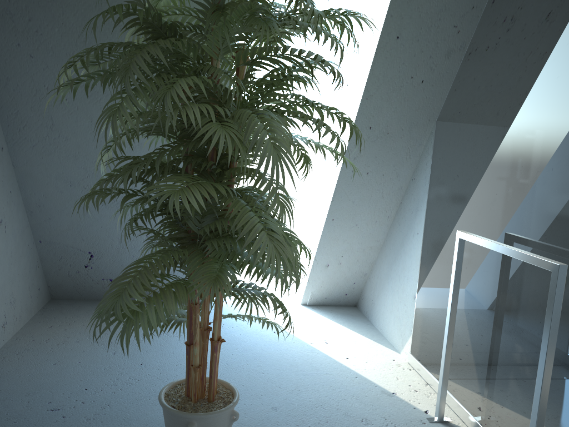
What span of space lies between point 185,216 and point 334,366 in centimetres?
151

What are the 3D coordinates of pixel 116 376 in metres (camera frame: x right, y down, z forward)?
(-0.82, 0.79, 2.39)

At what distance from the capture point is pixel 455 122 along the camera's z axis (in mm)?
2429

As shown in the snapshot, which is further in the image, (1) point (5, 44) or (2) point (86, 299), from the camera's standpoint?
(2) point (86, 299)

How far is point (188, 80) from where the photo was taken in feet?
4.17

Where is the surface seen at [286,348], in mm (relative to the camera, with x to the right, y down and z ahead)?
(11, 792, 2883)

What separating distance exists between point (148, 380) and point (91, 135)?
49.7 inches

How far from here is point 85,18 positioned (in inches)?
83.7

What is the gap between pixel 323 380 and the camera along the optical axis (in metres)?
2.52

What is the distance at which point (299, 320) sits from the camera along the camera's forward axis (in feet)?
11.1

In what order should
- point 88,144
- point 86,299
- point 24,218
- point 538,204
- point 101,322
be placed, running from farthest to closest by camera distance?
point 86,299, point 24,218, point 88,144, point 538,204, point 101,322

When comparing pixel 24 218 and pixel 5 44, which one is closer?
pixel 5 44

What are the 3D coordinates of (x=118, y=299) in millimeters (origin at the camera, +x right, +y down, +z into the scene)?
(-425, 222, 1264)

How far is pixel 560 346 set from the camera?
5.42 feet

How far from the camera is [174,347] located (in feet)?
9.15

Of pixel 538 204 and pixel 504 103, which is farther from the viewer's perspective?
pixel 504 103

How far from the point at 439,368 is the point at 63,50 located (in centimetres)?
233

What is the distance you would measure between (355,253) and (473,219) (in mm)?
1225

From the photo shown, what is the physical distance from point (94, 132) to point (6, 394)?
1.29m

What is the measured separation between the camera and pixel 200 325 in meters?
1.72

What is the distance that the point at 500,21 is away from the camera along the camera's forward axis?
2.10 metres

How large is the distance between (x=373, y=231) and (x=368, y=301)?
61 cm

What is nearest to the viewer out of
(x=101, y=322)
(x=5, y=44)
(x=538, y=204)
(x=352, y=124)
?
(x=101, y=322)
